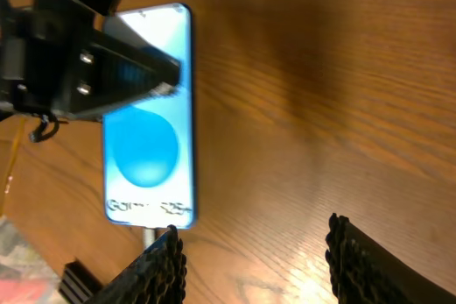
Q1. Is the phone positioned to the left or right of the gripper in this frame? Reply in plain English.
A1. Left, no doubt.

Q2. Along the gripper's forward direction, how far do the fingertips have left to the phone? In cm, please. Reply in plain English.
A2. 11.7 cm more.

